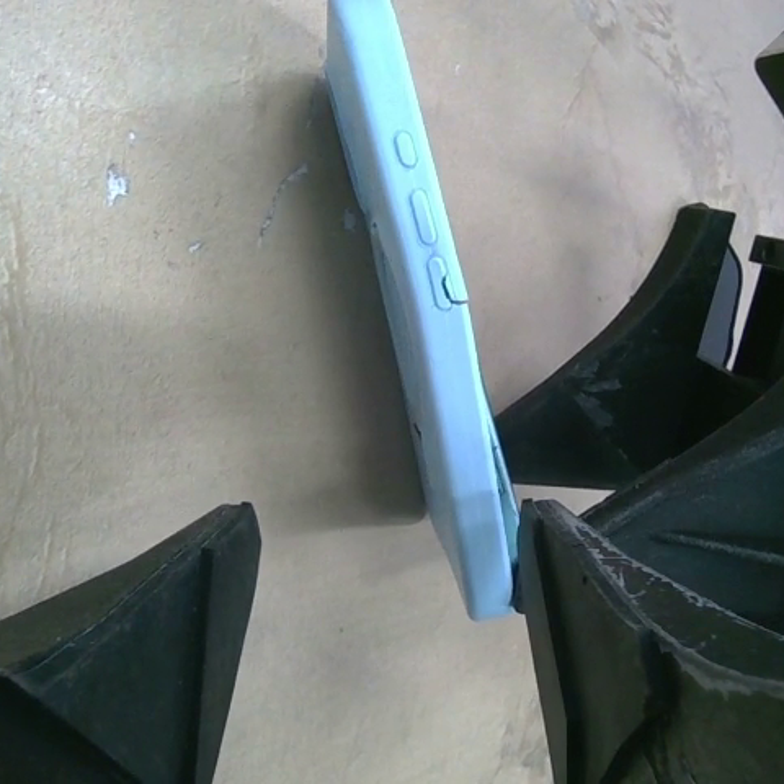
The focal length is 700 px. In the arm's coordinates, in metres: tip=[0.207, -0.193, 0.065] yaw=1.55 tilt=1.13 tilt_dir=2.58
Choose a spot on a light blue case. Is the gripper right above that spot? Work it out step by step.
Light blue case: at (471, 505)
Spot straight below the gripper: (240, 499)
Offset right in the picture ~ 0.021 m
Offset up in the picture ~ 0.001 m
Picture right, in the arm's axes = (cos(yaw), sin(yaw)) = (cos(1.55), sin(1.55)) = (0.021, 1.000)
Picture up, in the arm's axes = (-sin(yaw), cos(yaw)) = (-1.000, 0.021)
Move = offset right * picture right + offset up * picture up = 0.021 * (0.021, 1.000) + 0.001 * (-1.000, 0.021) = (-0.001, 0.021) m
Goal = tip + move = (0.207, -0.193) + (-0.001, 0.021) = (0.206, -0.172) m
Distance to move = sqrt((-0.001)**2 + 0.021**2) = 0.021 m
Lined up (within 0.02 m)? 0.021 >= 0.02, so no
